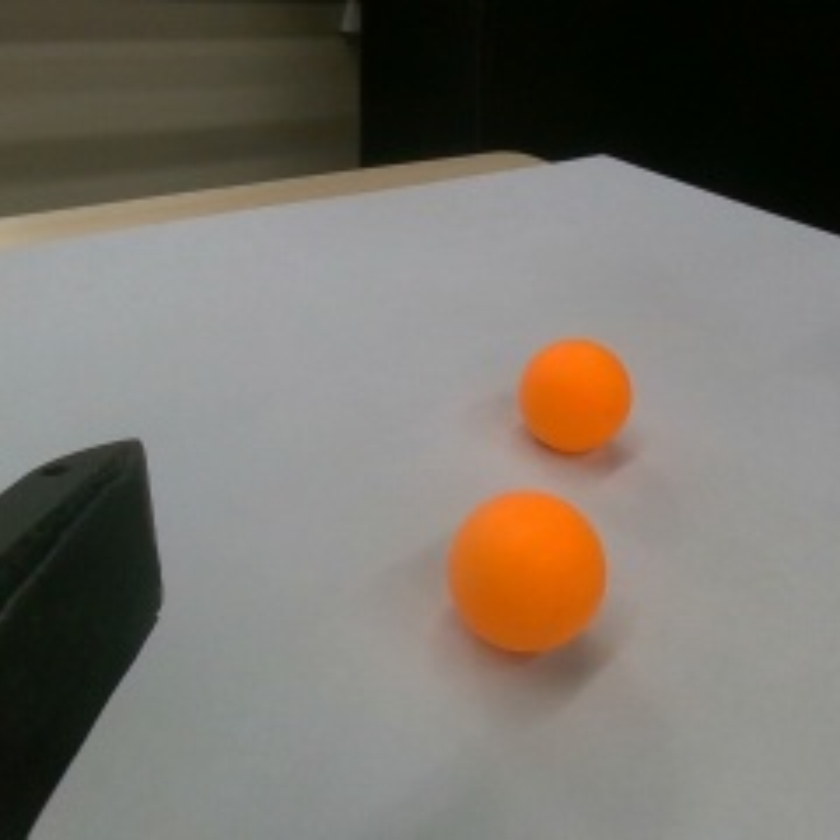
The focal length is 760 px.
A gripper closing on the orange ball at (523, 551) needs an opening of about 3.7 cm.
